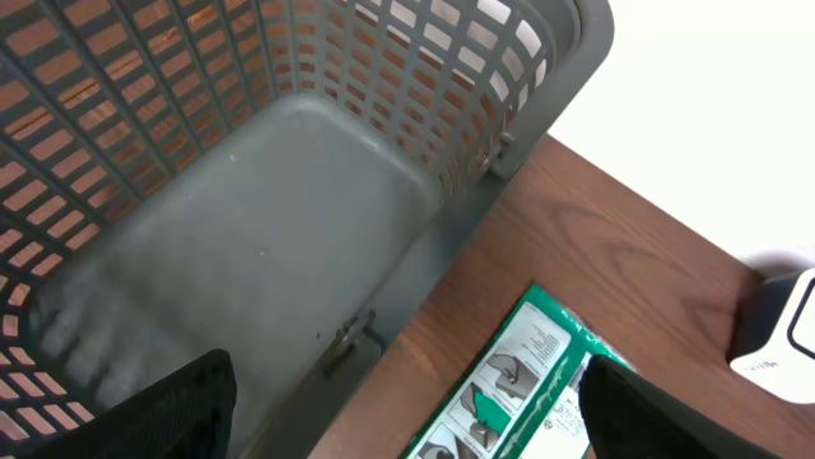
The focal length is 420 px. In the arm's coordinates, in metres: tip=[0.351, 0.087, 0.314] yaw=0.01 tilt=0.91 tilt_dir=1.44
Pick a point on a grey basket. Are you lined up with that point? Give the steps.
Grey basket: at (383, 97)
Where the gripper would land, going straight down: (344, 414)
Error right in the image ≈ 0.013 m
Error up in the image ≈ 0.304 m
Image right, in the arm's axes = (cos(yaw), sin(yaw)) = (cos(0.01), sin(0.01)) = (1.000, 0.010)
Image up, in the arm's axes = (-sin(yaw), cos(yaw)) = (-0.010, 1.000)
Move = error right * image right + error up * image up = 0.013 * (1.000, 0.010) + 0.304 * (-0.010, 1.000) = (0.010, 0.304) m
Target = tip + move = (0.351, 0.087) + (0.010, 0.304) = (0.361, 0.391) m
Length of the move = sqrt(0.010^2 + 0.304^2) = 0.304 m
Lined up (within 0.02 m)? 0.304 >= 0.02, so no
